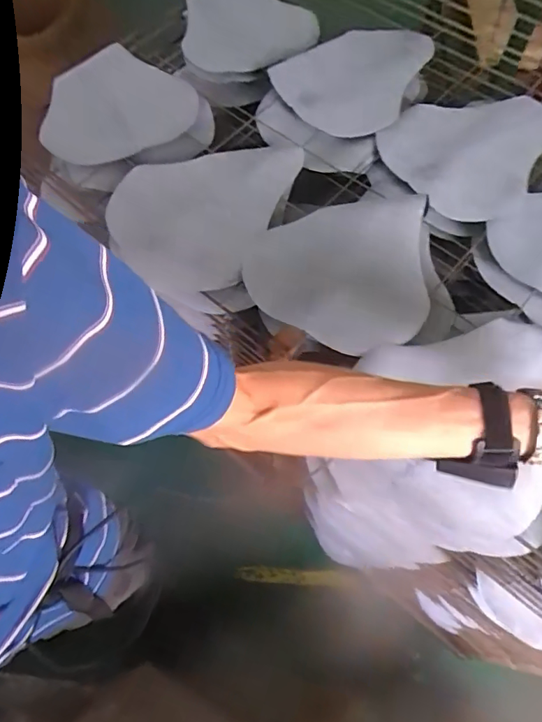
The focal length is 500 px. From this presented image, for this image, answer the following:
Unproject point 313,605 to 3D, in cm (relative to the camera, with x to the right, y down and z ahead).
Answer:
(12.0, 69.4, 141.9)

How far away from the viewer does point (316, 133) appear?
2.631 feet

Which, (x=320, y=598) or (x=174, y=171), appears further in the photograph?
(x=320, y=598)

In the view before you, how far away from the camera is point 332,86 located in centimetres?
83.7

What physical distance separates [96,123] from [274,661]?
4.492 ft

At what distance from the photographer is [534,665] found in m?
0.89

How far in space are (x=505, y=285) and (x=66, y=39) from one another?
1291 mm

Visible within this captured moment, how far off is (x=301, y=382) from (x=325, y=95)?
640mm

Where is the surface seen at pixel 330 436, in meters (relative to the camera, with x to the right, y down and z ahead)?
(0.050, 0.064, 0.424)

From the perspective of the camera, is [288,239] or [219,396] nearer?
[219,396]

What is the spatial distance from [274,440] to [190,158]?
0.55m

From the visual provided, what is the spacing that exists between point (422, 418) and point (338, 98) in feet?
2.13

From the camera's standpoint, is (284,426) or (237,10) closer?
(284,426)

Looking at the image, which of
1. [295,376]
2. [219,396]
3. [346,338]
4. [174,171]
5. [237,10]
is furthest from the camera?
[237,10]

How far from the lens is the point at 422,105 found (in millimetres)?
828

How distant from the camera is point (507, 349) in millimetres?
610

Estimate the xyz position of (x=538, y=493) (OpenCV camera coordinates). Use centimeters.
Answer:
(29.9, 14.8, 55.9)

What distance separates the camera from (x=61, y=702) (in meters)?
1.10

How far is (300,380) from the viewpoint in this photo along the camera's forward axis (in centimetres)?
41.5

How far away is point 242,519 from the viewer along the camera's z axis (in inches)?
56.11

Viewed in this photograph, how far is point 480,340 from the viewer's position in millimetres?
612

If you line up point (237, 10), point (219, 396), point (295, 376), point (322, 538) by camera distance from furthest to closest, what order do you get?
point (322, 538) → point (237, 10) → point (295, 376) → point (219, 396)

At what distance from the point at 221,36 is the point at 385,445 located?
858mm
